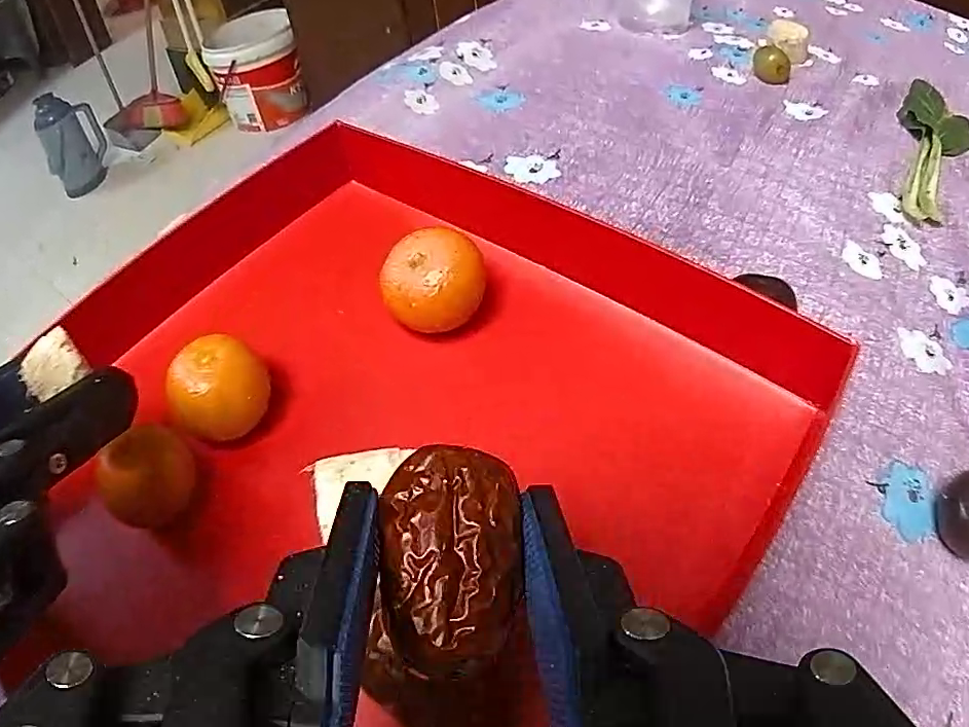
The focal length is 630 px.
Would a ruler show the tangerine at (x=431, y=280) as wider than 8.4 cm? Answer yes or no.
No
